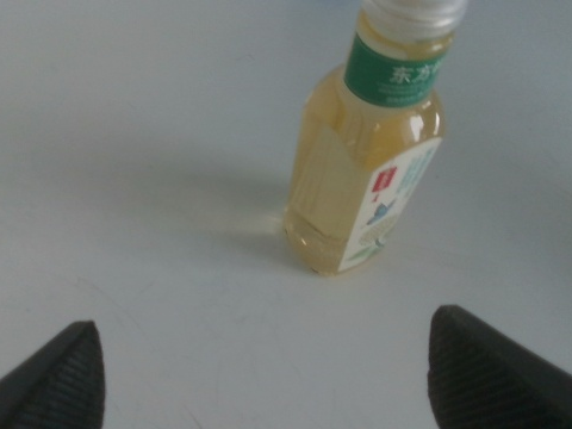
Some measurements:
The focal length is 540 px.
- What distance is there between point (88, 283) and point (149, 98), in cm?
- Close to 16.8 cm.
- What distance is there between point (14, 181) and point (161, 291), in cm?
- Close to 14.1 cm.
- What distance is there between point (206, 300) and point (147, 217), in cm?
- Close to 7.7 cm.
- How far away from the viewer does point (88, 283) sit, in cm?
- It's roughly 34.2 cm from the lens.
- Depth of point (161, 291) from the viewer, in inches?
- Approximately 13.5 in.
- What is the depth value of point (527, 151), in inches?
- Its depth is about 17.0 in.
